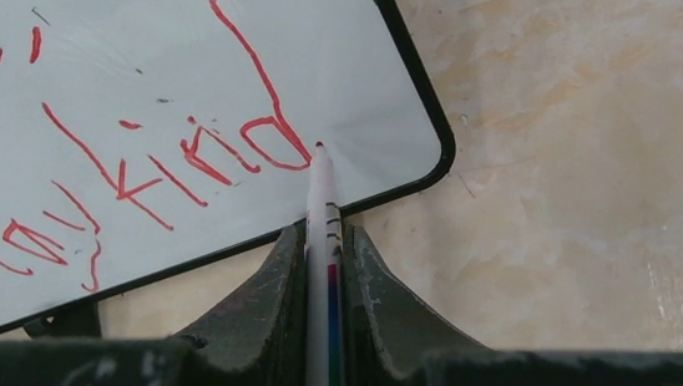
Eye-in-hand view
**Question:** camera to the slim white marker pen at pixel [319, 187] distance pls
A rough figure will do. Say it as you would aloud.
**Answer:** Seventeen centimetres.

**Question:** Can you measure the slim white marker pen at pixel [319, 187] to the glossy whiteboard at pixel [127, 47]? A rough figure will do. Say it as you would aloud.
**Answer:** Eight centimetres.

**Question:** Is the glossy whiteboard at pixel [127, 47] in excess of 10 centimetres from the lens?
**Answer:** Yep.

